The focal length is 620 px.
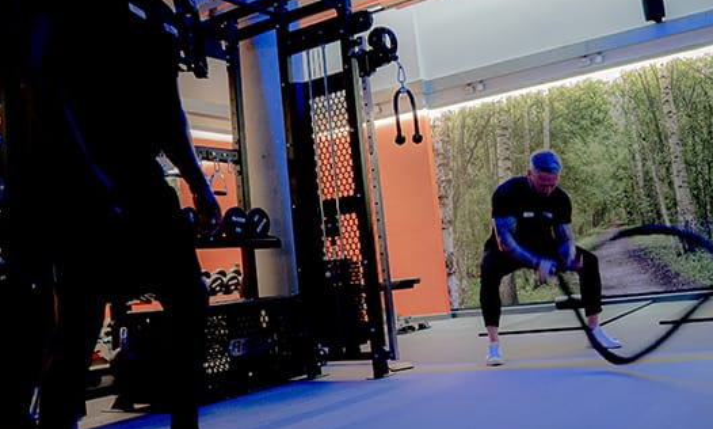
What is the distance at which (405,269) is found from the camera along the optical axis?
8.32 meters

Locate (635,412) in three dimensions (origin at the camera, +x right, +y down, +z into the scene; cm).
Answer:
(98, 69, 212)

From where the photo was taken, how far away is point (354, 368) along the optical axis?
4279 millimetres

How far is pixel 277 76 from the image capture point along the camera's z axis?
4.96 meters

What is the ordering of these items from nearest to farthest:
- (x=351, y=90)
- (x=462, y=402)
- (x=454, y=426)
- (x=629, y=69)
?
(x=454, y=426), (x=462, y=402), (x=351, y=90), (x=629, y=69)

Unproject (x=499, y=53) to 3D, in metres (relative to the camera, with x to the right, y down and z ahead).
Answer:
(1.77, -1.98, 7.55)

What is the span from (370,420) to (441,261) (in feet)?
18.3

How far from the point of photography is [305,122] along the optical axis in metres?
4.30

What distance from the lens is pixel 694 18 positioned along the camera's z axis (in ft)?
20.6

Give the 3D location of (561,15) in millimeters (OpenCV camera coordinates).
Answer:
(2416, -2336, 7138)

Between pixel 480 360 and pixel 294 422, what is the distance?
1581 mm

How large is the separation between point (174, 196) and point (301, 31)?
8.63ft

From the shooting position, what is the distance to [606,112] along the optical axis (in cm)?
709

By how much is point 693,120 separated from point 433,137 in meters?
3.11

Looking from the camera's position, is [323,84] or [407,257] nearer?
[323,84]

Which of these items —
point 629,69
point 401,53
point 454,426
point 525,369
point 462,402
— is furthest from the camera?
point 401,53

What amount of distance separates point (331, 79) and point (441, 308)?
4414mm

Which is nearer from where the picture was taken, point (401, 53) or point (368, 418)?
point (368, 418)

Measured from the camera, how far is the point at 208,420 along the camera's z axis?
2.99 metres

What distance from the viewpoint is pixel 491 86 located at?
7561 mm

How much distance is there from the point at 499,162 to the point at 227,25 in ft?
14.6

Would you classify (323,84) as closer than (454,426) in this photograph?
No

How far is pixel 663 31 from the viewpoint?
6436 millimetres
